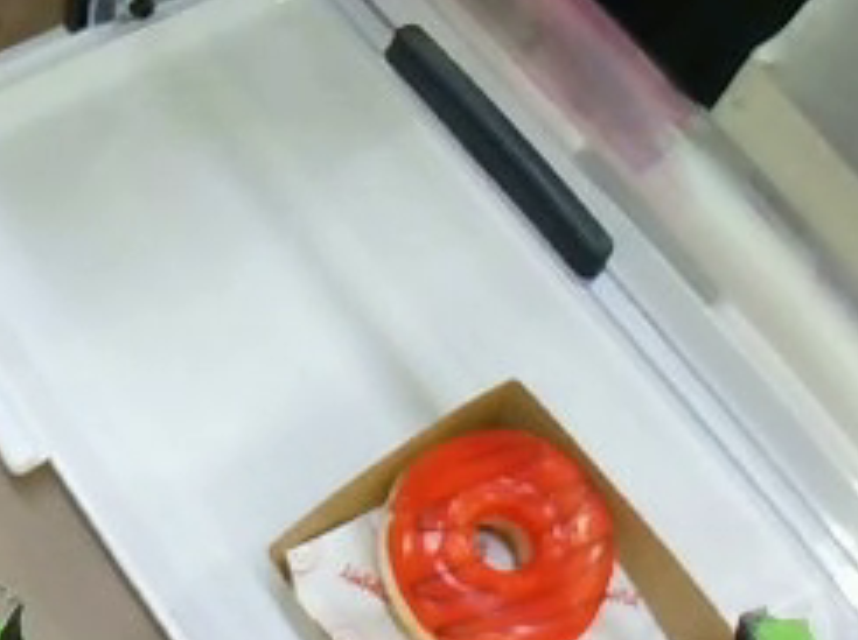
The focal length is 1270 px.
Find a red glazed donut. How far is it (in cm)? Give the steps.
Position in the image: (499, 480)
Opposite edges: (386, 547), (611, 547)
Size in the image = 611 - 386 = 225 px
Actual size ≈ 8.8 cm
Distance = focal length × actual size / size in the image = 1270 × 8.8 / 225 = 49.7 cm
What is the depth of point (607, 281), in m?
0.349
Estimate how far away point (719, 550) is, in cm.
52.3
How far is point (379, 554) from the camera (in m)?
0.473
